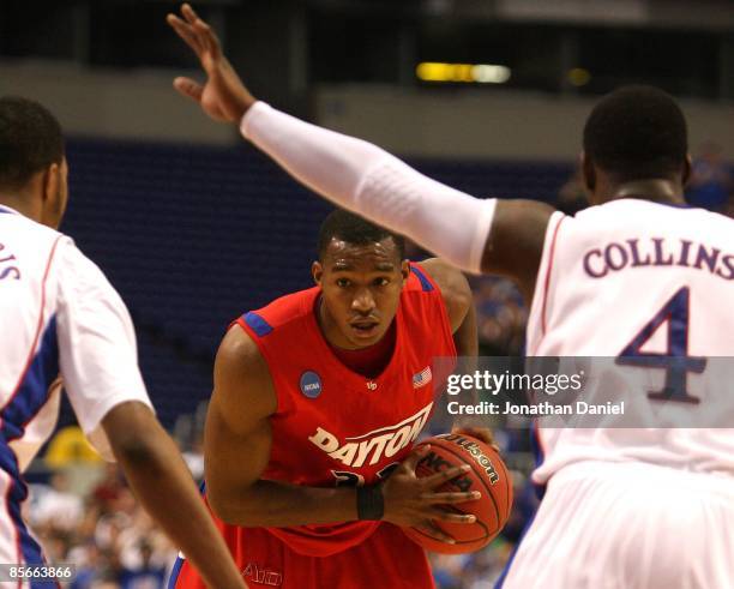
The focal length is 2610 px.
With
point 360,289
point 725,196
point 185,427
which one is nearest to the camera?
point 360,289

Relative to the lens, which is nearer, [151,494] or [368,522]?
[151,494]

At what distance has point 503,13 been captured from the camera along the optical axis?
36.7 metres

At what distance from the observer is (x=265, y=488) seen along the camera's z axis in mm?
8562

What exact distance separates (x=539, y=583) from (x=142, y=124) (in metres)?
29.1

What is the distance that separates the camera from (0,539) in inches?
217

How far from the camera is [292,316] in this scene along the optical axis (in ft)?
28.5

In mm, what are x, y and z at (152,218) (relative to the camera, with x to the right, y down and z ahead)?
(-2693, -950, 32844)

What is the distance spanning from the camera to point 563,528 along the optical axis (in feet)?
18.1

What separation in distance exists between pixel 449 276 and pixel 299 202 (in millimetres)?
24470

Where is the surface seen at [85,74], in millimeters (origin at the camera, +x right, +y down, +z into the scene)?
(-3639, -2840, 33781)

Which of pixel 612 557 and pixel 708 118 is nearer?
pixel 612 557

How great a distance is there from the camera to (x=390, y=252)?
337 inches

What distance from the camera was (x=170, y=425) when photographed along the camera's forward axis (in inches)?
1125

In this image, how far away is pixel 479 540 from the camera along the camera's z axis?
8539 millimetres

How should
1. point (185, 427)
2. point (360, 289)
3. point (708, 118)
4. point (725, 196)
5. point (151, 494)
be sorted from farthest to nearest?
point (708, 118) → point (725, 196) → point (185, 427) → point (360, 289) → point (151, 494)

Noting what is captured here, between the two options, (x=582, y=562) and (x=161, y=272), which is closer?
(x=582, y=562)

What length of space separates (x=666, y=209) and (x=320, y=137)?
30.5 inches

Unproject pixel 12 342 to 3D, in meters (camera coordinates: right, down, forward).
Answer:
(-0.77, 0.10, 5.64)

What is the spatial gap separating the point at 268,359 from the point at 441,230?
279cm

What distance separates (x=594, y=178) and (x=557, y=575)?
0.96m

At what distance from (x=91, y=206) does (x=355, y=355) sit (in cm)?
2396

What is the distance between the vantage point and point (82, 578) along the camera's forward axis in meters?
18.8
